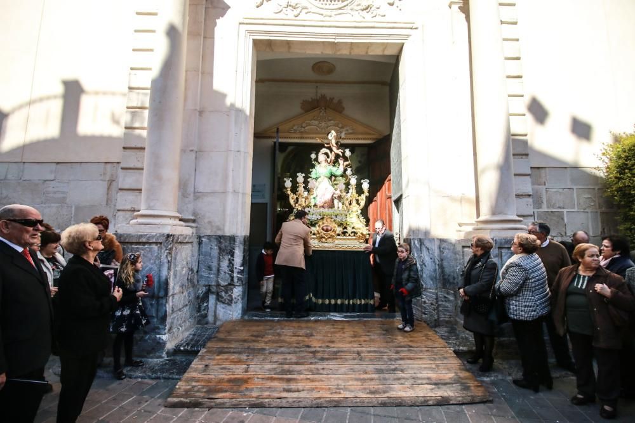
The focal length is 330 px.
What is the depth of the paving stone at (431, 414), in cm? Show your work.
Endpoints: (419, 420), (446, 420)
Physical span ≈ 25.0 cm
Span in pixels = 446 − 419 = 27 px
Distance = focal length × physical span / span in pixels = 330 × 25.0 / 27 = 305.6 cm
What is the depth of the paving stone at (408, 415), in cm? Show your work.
Endpoints: (396, 417), (419, 417)
Physical span ≈ 21.7 cm
Span in pixels = 419 − 396 = 23 px
Distance = focal length × physical span / span in pixels = 330 × 21.7 / 23 = 311.3 cm
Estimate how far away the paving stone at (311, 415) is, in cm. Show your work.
Endpoints: (299, 417), (323, 417)
Physical span ≈ 22.2 cm
Span in pixels = 323 − 299 = 24 px
Distance = focal length × physical span / span in pixels = 330 × 22.2 / 24 = 305.2 cm
